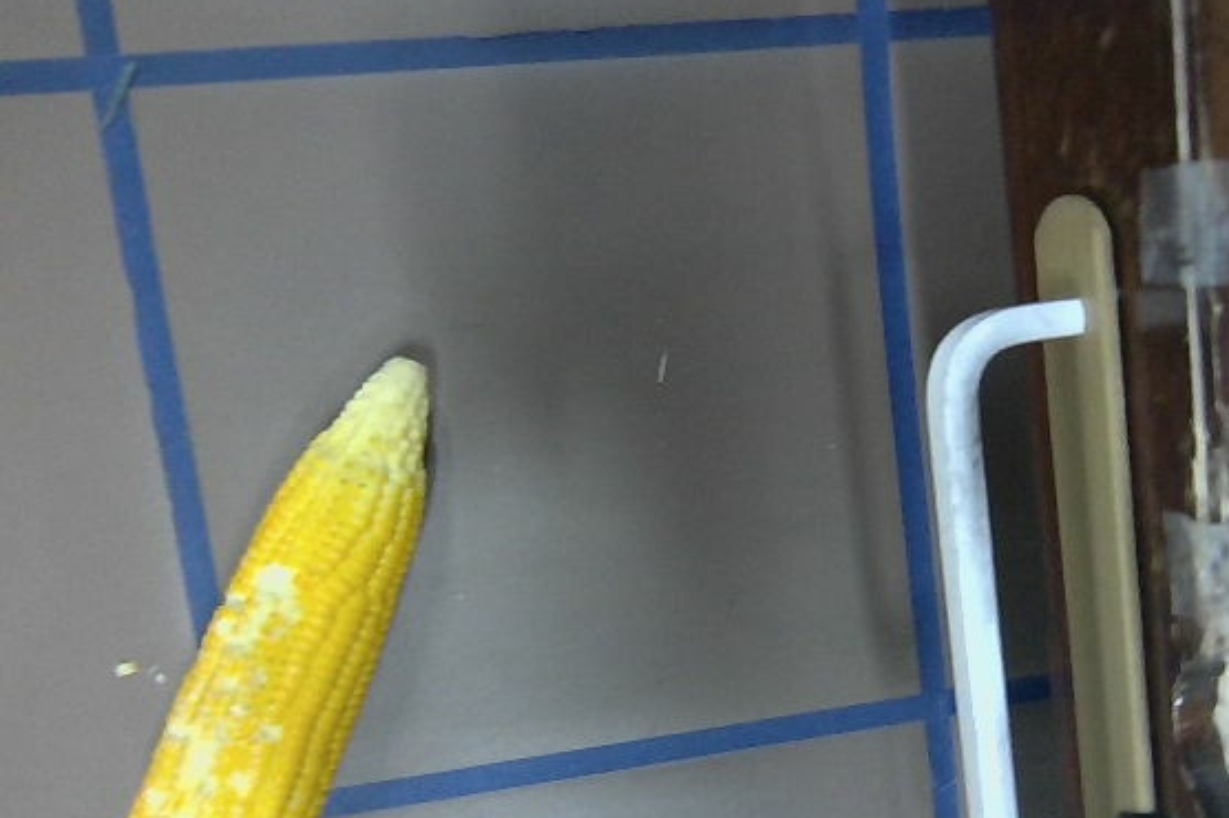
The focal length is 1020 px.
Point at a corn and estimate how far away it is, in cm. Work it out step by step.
Position in the image: (228, 805)
Endpoints: (213, 619), (370, 680)
Span in pixels = √((370 − 213)² + (680 − 619)²) = 168 px
Physical span ≈ 4.7 cm
Distance = focal length × physical span ÷ span in pixels = 1020 × 4.7 ÷ 168 = 28.5 cm
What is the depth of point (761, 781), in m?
0.37
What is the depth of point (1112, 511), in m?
0.20
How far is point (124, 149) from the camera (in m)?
0.31
